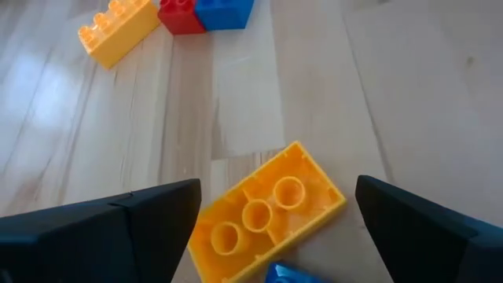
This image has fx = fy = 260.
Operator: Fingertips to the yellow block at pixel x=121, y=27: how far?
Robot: Approximately 0.177 metres
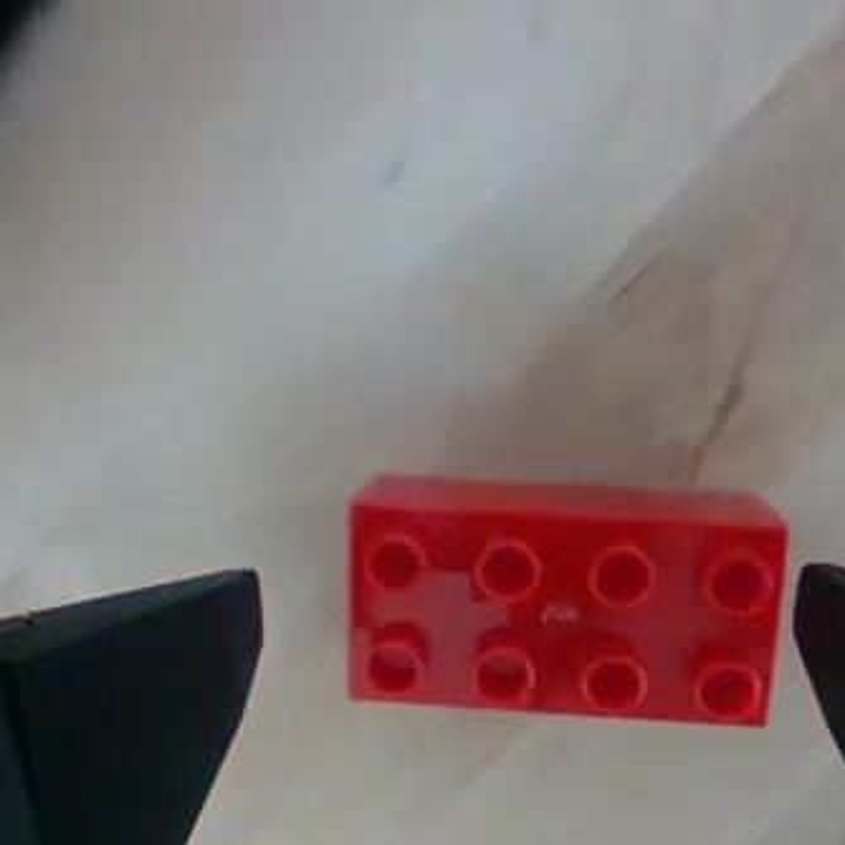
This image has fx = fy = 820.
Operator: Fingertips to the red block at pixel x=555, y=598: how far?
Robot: Approximately 0.005 metres
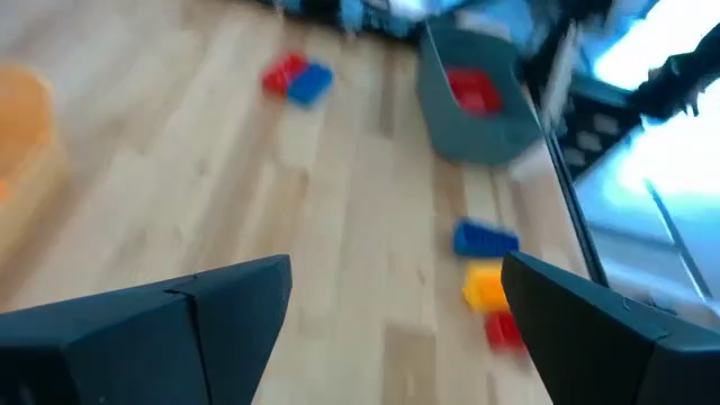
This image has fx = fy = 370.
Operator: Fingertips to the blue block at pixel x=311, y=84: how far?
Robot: Approximately 0.369 metres
